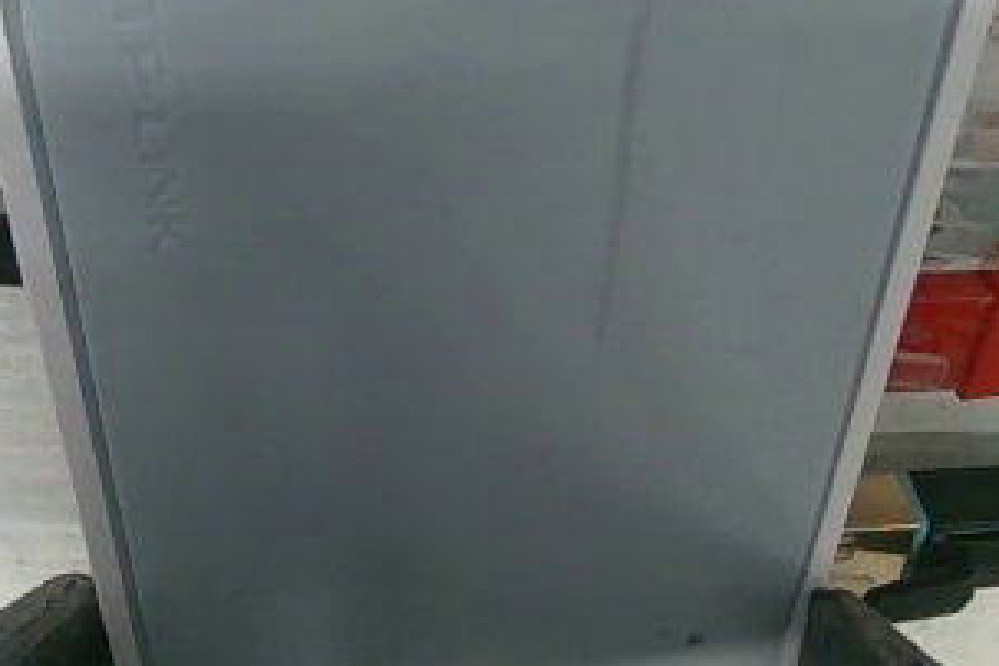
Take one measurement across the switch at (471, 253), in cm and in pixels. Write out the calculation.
Actual size ≈ 6.9 cm
Edge pixels: (22, 259), (922, 248)
Apparent size = √((922 − 22)² + (259 − 248)²) = 900 px
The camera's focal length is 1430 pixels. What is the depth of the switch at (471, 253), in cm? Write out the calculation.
Depth = focal length × actual size / apparent size = 1430 × 6.9 / 900 = 11.0 cm
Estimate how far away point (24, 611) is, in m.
0.133
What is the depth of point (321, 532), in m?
0.125
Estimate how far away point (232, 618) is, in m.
0.131
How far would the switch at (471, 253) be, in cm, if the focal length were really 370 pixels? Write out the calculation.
Depth = focal length × actual size / apparent size = 370 × 6.9 / 900 = 2.8 cm
